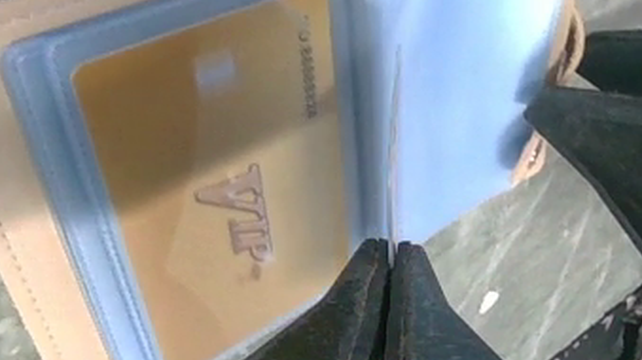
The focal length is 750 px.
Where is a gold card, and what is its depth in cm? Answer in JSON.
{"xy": [211, 118], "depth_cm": 15.0}
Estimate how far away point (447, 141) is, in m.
0.20
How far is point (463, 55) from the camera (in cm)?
18.9
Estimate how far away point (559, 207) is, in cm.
28.5
